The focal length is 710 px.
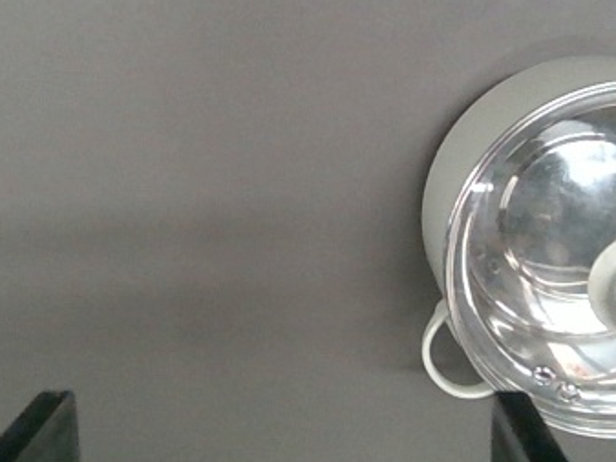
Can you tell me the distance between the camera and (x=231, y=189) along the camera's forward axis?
0.600 m

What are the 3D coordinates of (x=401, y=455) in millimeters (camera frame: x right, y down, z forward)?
(87, 207, 674)

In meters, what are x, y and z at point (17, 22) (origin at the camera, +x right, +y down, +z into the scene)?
(-0.237, -0.170, 0.564)

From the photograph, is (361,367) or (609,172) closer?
(609,172)

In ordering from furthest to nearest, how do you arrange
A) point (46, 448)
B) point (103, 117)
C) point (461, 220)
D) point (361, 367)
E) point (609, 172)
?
point (361, 367) → point (103, 117) → point (609, 172) → point (461, 220) → point (46, 448)

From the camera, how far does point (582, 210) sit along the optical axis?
550mm

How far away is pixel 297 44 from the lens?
0.558m

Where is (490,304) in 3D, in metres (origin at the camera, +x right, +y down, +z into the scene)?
(0.130, 0.051, 0.506)

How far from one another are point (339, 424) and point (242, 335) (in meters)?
0.124

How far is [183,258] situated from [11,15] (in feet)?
0.807

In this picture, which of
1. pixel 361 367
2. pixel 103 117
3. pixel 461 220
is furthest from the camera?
pixel 361 367

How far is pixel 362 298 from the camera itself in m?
0.625

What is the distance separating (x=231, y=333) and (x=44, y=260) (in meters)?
0.176

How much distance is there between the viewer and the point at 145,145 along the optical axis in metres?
0.591

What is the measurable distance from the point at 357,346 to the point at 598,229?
22.9 cm

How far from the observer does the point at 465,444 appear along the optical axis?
26.27 inches

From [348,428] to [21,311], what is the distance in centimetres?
31.5

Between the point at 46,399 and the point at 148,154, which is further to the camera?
the point at 148,154

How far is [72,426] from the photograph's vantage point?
16.3cm

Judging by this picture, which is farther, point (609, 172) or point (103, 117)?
point (103, 117)

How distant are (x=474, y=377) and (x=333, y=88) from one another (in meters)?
0.280

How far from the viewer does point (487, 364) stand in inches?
19.14

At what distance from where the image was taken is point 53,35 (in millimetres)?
566
